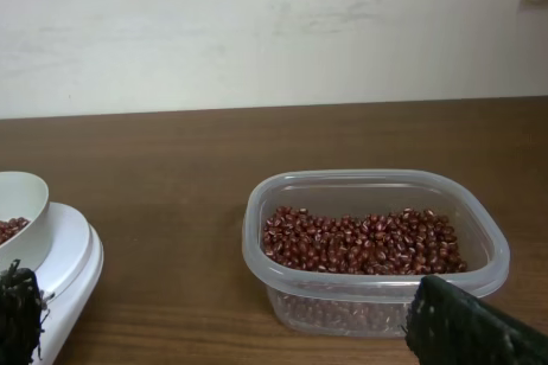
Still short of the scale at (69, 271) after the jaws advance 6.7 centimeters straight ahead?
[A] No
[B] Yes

[B] Yes

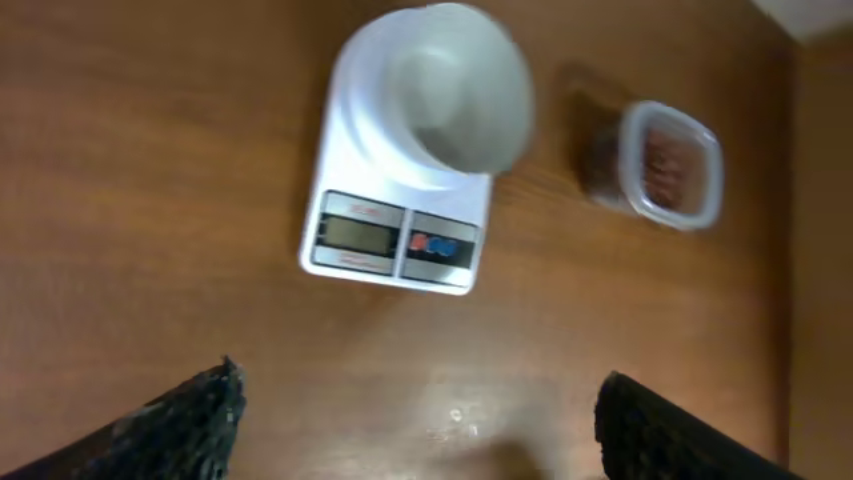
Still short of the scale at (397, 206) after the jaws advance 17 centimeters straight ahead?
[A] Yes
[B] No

[A] Yes

